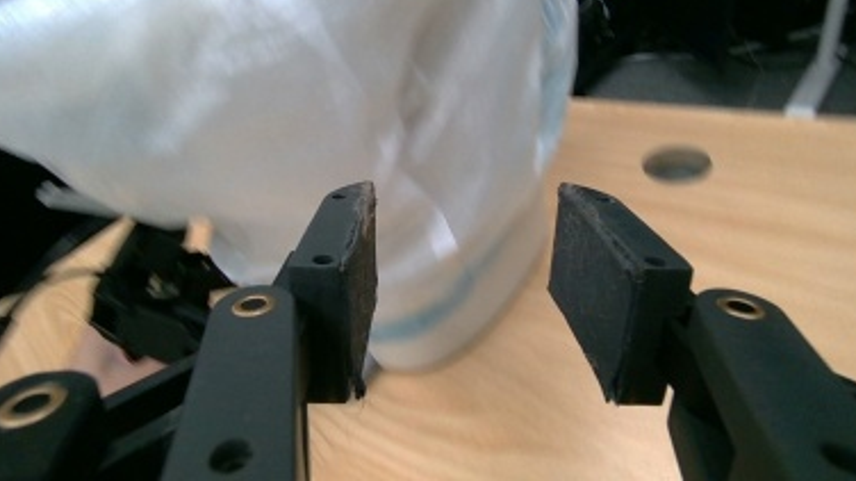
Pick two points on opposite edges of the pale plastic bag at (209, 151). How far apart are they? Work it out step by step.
Actual size ≈ 23.7 cm
Endpoints: (12, 151), (554, 151)
Apparent size = 554 − 12 = 542 px
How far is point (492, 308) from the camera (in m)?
0.309
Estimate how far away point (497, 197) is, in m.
0.235
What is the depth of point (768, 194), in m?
0.339
